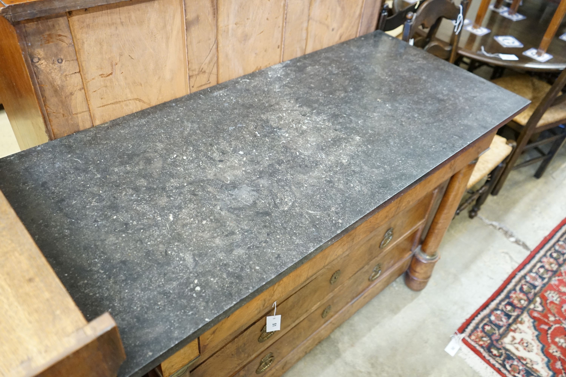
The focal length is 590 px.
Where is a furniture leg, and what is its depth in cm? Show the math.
Location: (437, 230)
Opposite edges: (411, 288), (476, 159)
Apparent span = sqrt((476 - 411)**2 + (288 - 159)**2) = 144 px
Actual span ~ 49.9 cm
Distance = focal length * actual span / apparent span = 590 * 49.9 / 144 = 204.5 cm
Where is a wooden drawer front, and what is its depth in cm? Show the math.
Location: (313, 268)
Opposite edges: (194, 365), (437, 180)
Apparent span = sqrt((437 - 194)**2 + (365 - 180)**2) = 305 px
Actual span ~ 75.7 cm
Distance = focal length * actual span / apparent span = 590 * 75.7 / 305 = 146.4 cm
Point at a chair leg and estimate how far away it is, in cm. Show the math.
Location: (509, 162)
Opposite edges: (493, 194), (524, 132)
Apparent span = sqrt((524 - 493)**2 + (194 - 132)**2) = 69 px
Actual span ~ 30.4 cm
Distance = focal length * actual span / apparent span = 590 * 30.4 / 69 = 259.9 cm
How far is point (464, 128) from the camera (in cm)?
166.0
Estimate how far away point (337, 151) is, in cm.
156.2
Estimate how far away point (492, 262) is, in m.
2.42
